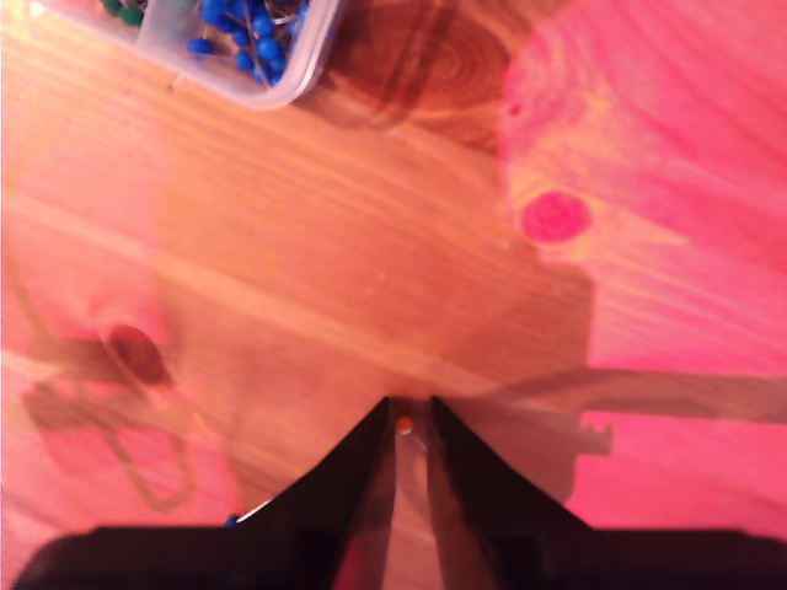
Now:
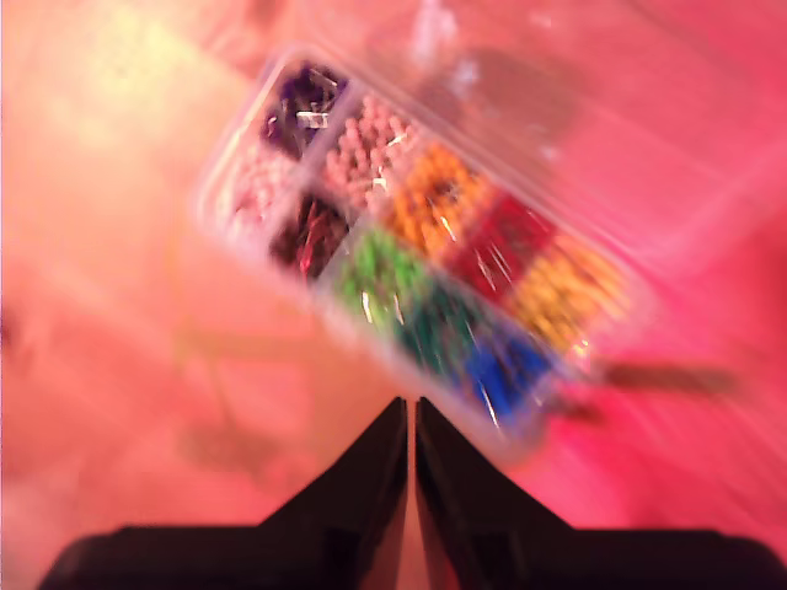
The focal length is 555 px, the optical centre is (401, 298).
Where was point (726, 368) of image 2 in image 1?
out of view
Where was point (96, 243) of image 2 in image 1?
out of view
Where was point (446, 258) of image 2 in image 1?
out of view
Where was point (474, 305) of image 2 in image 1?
out of view
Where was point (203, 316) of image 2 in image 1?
out of view
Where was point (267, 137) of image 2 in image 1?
out of view
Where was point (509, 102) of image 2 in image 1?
out of view
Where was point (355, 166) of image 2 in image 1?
out of view
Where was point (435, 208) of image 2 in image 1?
out of view
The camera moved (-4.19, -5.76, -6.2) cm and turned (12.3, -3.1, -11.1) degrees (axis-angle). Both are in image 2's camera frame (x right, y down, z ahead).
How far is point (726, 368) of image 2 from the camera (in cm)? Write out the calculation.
Match in image 1: out of view, so can't triangulate
Depth by eye ≈ 16.7 cm
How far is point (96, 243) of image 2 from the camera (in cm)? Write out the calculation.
Match in image 1: out of view, so can't triangulate
Depth by eye ≈ 20.4 cm
